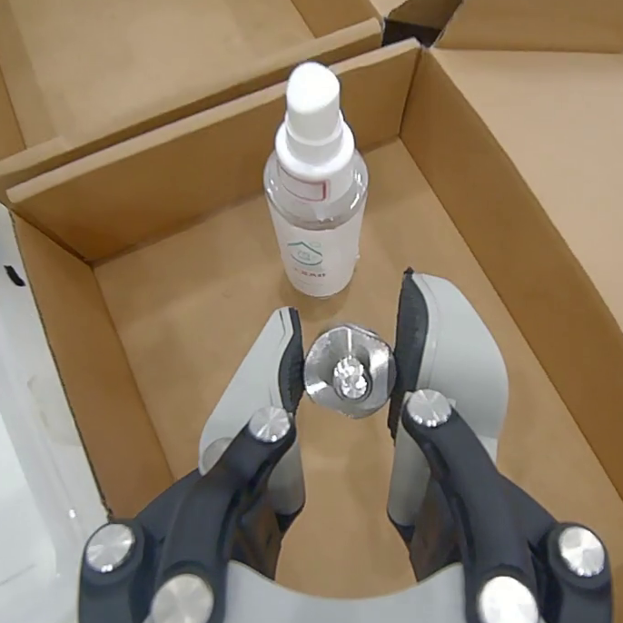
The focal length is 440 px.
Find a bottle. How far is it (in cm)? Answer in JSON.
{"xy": [317, 173], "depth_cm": 14.0}
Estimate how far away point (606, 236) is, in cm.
20.4
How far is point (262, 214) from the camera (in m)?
0.257
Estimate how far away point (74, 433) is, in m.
0.148
